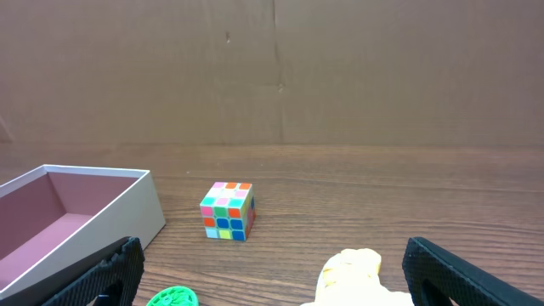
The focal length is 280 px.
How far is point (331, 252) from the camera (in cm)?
33.8
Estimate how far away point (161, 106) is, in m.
0.66
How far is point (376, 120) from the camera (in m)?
0.58
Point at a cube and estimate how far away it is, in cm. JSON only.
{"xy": [227, 204], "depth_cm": 35.0}
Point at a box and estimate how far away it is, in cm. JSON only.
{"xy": [72, 207], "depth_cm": 44.3}
